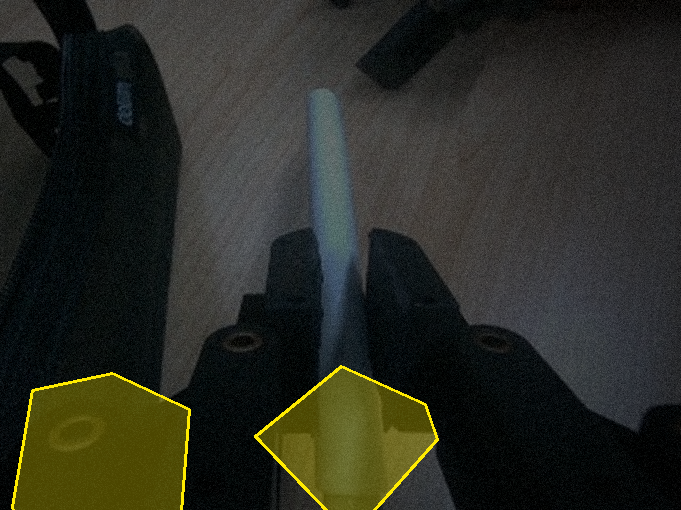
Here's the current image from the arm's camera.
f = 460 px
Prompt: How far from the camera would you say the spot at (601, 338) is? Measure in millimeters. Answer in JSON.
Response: {"answer_mm": 169}

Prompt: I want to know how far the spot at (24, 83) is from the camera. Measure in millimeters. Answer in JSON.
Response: {"answer_mm": 169}

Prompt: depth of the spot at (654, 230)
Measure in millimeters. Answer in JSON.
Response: {"answer_mm": 191}

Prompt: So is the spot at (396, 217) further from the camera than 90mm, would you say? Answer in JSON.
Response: {"answer": true}

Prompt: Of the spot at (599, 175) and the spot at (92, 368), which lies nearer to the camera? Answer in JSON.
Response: {"answer": "spot at (92, 368)"}

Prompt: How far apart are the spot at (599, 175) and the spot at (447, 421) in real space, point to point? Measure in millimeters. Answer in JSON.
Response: {"answer_mm": 169}

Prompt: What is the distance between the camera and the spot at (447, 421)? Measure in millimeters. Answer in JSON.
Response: {"answer_mm": 76}

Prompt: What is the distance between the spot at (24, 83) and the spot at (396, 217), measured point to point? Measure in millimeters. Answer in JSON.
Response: {"answer_mm": 157}

